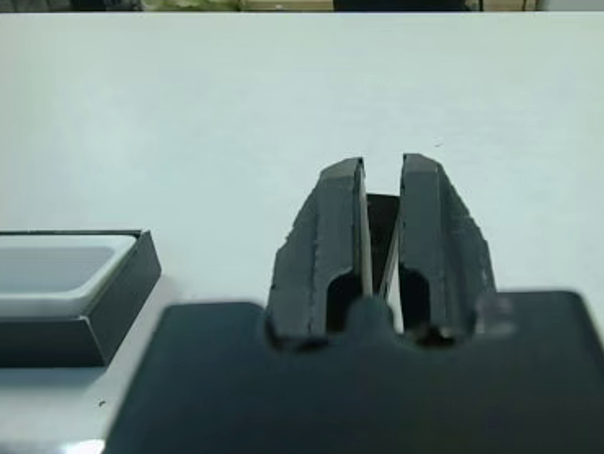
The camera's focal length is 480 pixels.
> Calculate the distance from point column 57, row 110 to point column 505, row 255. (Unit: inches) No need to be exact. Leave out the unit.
14
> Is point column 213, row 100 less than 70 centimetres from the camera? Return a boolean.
True
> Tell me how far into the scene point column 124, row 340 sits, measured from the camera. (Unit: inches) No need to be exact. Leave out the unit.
7
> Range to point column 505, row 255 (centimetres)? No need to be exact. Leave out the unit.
20
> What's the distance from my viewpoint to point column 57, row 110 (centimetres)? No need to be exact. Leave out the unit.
39
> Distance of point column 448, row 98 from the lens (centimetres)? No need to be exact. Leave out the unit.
36
